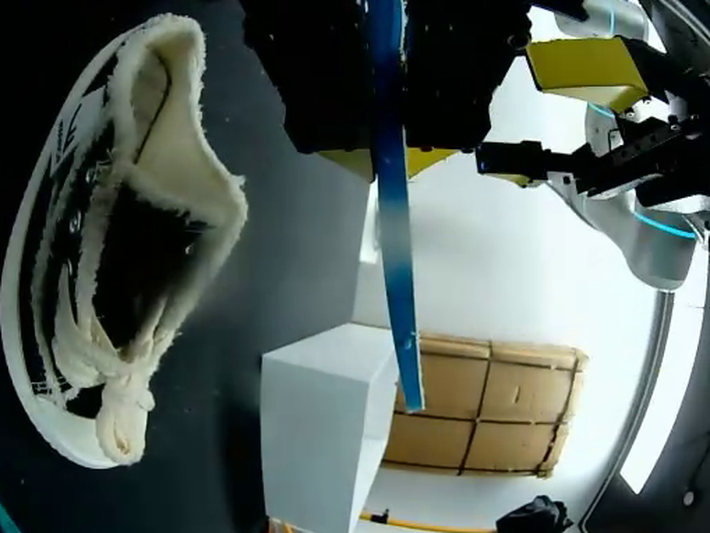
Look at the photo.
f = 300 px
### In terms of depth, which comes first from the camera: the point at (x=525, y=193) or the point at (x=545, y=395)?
I'd say the point at (x=545, y=395).

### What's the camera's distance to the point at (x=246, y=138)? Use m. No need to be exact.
It's 0.3 m away.

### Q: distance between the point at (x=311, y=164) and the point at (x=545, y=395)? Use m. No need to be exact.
Roughly 1.6 m.

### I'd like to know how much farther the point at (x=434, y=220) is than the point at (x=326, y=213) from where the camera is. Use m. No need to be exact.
The point at (x=434, y=220) is 1.0 m farther back.

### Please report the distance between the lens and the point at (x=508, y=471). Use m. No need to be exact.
That's 1.2 m.

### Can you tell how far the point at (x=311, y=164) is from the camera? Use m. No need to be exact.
Looks like 0.4 m.

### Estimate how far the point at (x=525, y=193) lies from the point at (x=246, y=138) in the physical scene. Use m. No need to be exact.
Straight line: 1.6 m.

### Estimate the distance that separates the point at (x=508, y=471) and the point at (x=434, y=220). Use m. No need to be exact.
roughly 1.5 m

